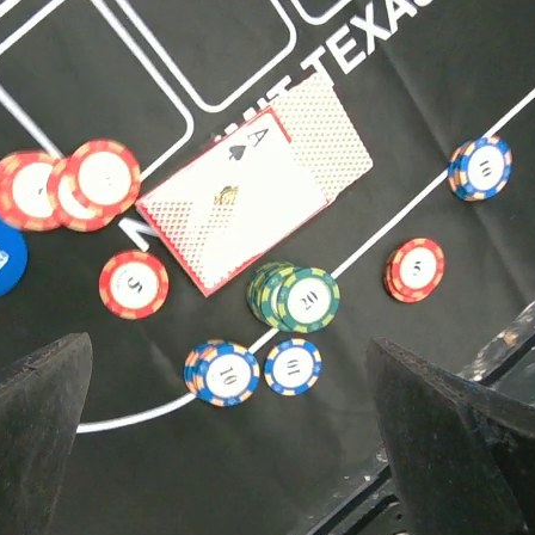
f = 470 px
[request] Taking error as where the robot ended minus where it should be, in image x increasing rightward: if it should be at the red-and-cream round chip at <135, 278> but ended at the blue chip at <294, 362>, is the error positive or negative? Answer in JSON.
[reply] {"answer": "positive"}
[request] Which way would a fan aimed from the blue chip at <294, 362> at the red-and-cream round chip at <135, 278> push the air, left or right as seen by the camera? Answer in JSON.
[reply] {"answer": "left"}
